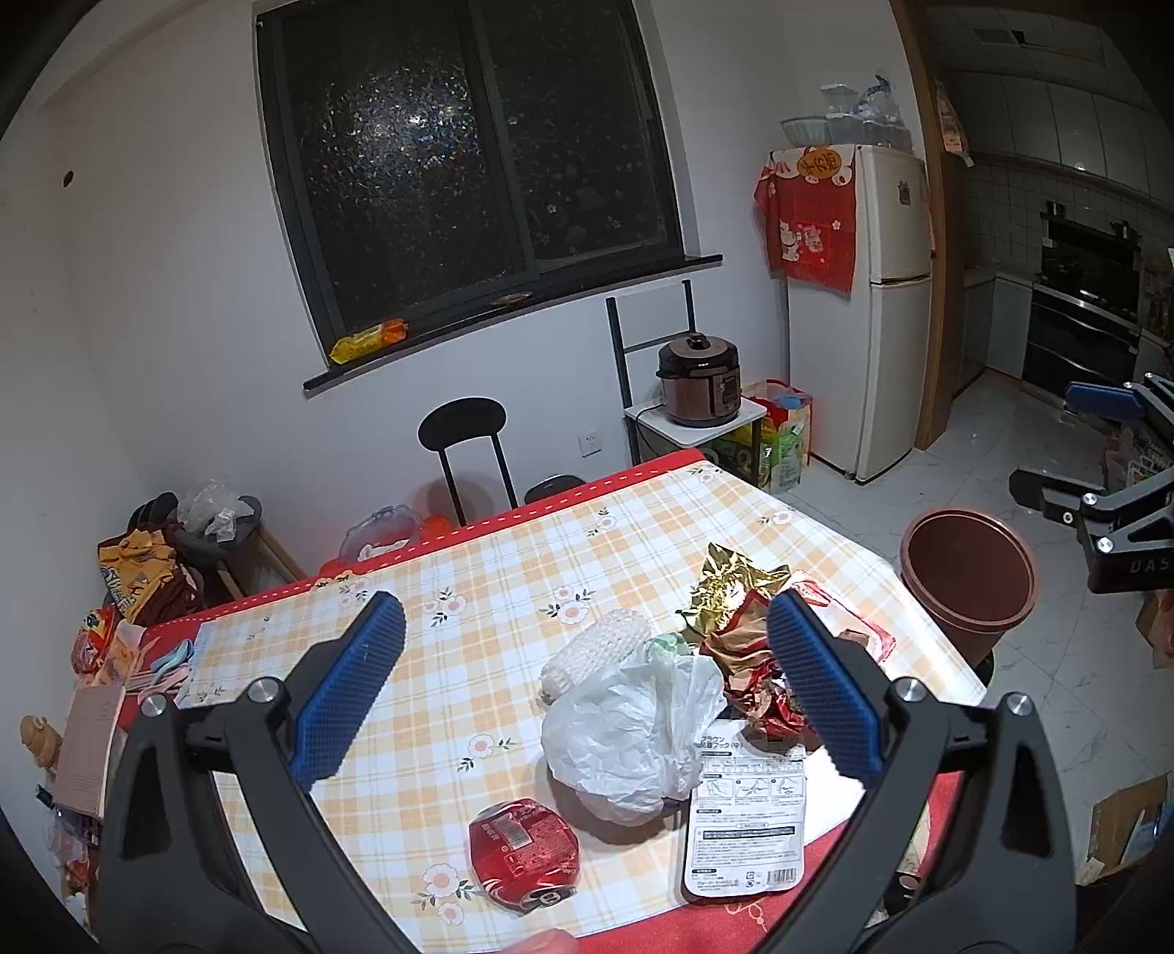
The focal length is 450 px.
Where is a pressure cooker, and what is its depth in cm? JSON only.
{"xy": [698, 379], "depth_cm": 137.4}
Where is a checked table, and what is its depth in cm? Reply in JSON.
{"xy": [514, 566], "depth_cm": 65.6}
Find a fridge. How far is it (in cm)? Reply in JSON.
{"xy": [874, 294], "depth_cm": 127.6}
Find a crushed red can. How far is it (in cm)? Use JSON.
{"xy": [525, 852], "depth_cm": 28.4}
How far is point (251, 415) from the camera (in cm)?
112.4
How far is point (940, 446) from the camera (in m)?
1.786
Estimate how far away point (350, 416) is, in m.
1.286
